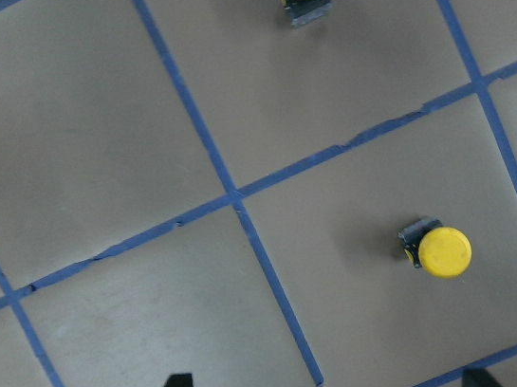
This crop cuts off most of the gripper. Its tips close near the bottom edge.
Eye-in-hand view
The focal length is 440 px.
- the yellow button at (445, 249) in-plane TCP correction: Right 10.2 cm and up 1.7 cm.
- remaining stroke from the fingertips to the yellow button at (445, 249): 17.3 cm.
